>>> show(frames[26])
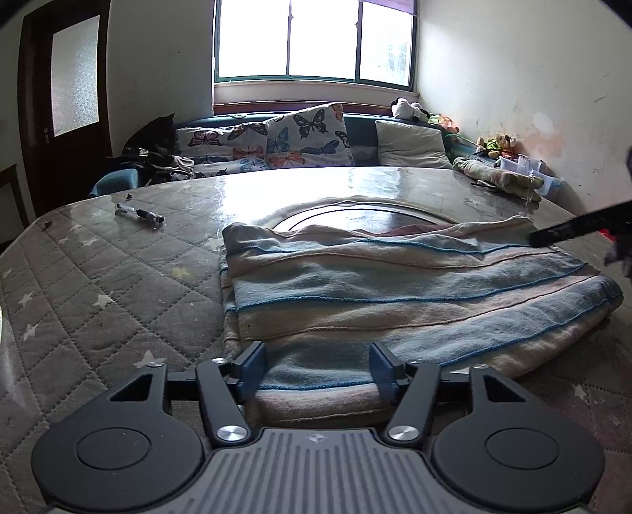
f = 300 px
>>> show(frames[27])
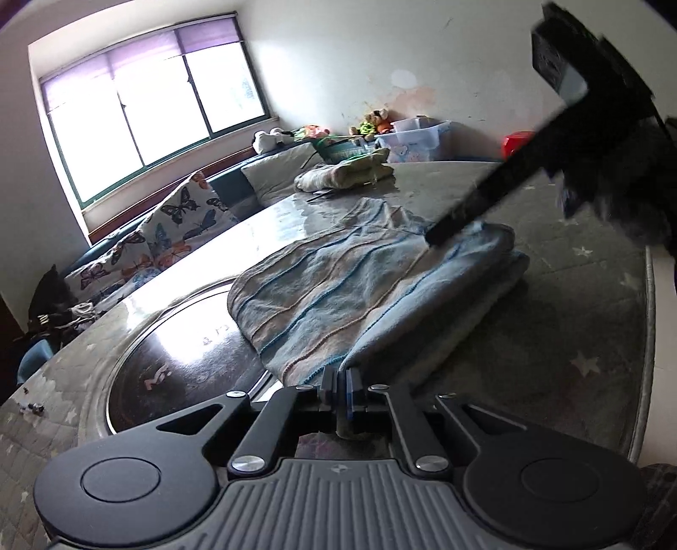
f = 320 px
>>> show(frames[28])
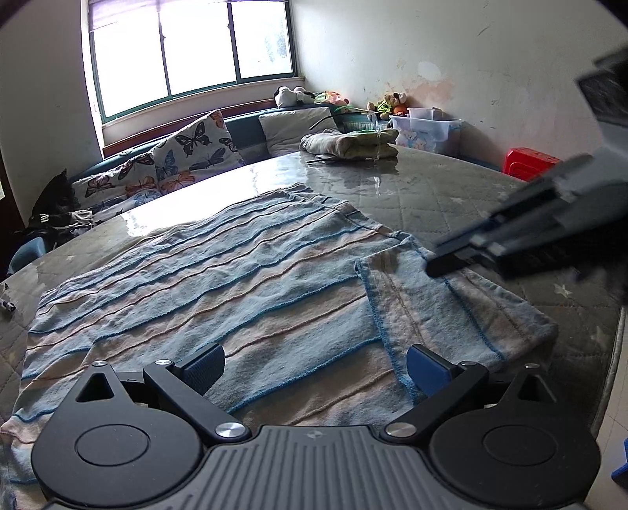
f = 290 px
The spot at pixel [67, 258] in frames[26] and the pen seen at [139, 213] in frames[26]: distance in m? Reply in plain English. I'd say 0.123 m.
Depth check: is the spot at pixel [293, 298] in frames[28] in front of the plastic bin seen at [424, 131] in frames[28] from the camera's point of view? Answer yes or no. yes
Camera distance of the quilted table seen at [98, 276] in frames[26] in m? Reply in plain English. The quilted table seen at [98, 276] in frames[26] sits about 0.236 m away.
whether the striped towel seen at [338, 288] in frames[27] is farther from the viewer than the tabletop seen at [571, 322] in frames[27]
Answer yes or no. yes
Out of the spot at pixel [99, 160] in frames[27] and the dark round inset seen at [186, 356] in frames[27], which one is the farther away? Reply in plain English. That would be the spot at pixel [99, 160] in frames[27].
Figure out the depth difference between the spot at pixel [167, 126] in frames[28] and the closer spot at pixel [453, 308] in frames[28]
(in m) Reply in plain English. By about 1.732 m.
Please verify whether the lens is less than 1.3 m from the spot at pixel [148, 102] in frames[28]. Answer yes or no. no
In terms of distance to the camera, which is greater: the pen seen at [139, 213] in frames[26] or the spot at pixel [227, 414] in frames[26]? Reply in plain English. I think the pen seen at [139, 213] in frames[26].
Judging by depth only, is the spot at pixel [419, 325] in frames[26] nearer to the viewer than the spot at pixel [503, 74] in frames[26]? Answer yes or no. yes
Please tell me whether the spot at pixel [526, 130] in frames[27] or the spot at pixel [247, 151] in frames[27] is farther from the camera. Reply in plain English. The more distant is the spot at pixel [247, 151] in frames[27].
